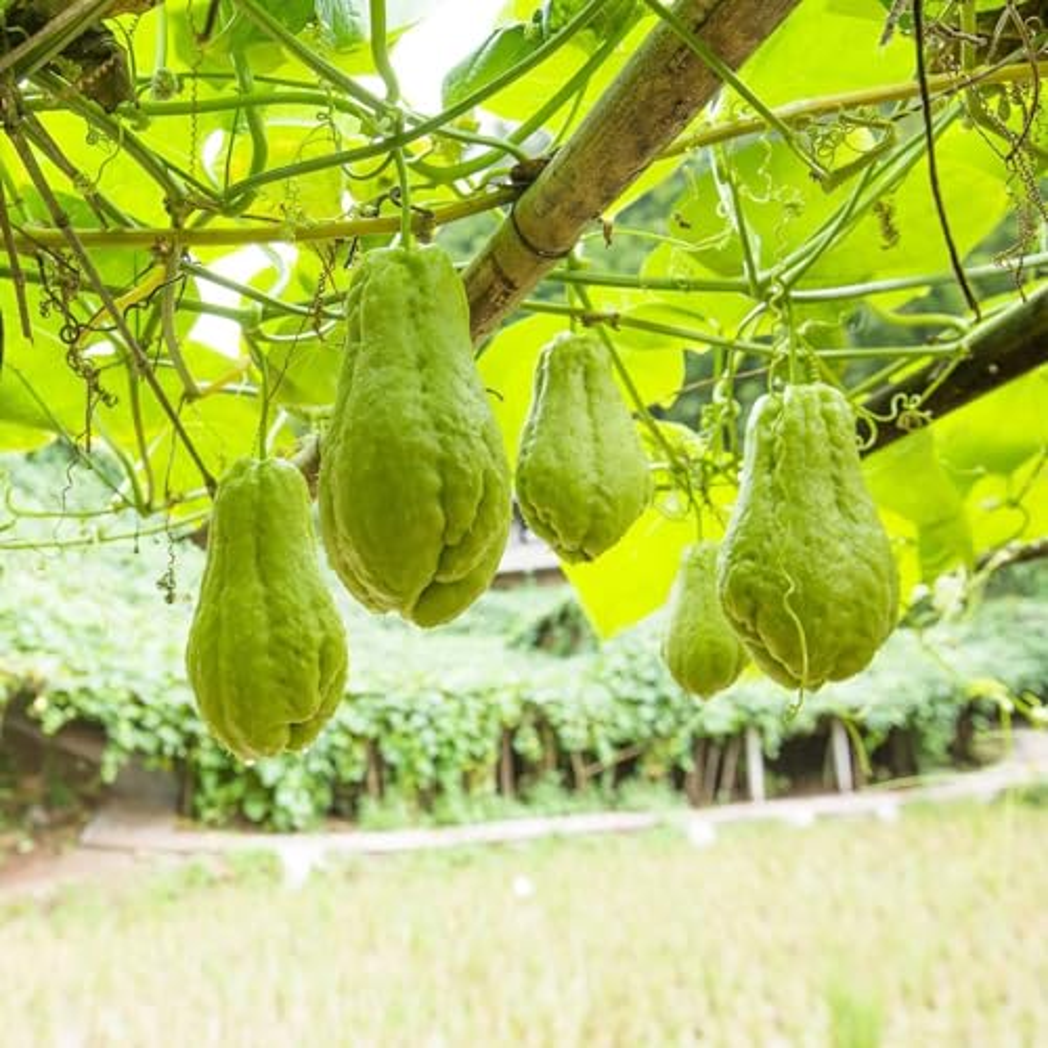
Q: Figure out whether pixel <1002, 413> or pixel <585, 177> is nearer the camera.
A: Pixel <585, 177>.
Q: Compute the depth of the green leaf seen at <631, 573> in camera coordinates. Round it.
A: 33 inches.
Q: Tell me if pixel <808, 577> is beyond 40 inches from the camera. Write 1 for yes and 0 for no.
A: 0
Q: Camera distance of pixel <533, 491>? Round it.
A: 20 inches.
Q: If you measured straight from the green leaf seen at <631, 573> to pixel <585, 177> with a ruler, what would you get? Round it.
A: 16 inches.
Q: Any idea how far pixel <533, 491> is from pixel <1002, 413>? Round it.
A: 15 inches.
